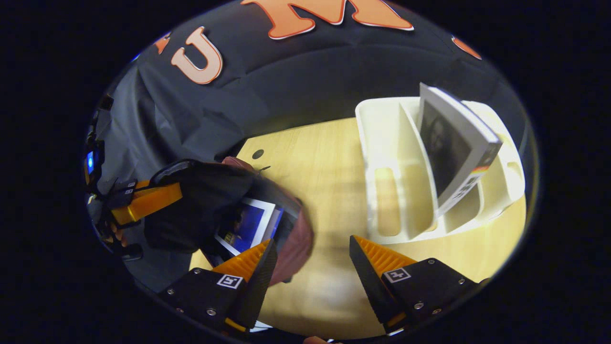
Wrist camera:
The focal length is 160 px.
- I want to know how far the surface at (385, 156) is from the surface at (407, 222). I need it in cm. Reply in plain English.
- approx 18.0 cm
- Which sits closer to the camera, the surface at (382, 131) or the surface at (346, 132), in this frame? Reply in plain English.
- The surface at (382, 131), by the look of it.
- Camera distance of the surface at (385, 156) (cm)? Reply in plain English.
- It's roughly 33.2 cm from the lens.
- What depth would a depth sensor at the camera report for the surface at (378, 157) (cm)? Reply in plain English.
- It's roughly 33.8 cm from the lens.
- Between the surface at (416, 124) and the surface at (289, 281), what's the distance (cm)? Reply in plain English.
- Close to 45.9 cm.
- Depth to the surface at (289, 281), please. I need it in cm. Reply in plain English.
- 26.6 cm, roughly.
